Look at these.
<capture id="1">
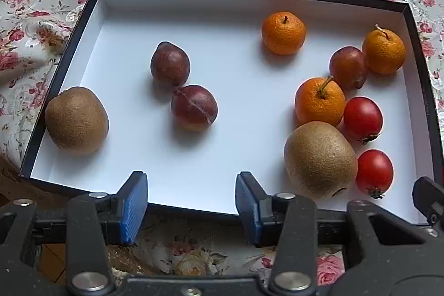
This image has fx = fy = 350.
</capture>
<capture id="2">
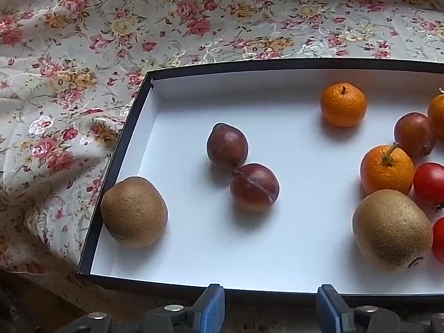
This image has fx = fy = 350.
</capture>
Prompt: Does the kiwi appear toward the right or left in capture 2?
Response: right

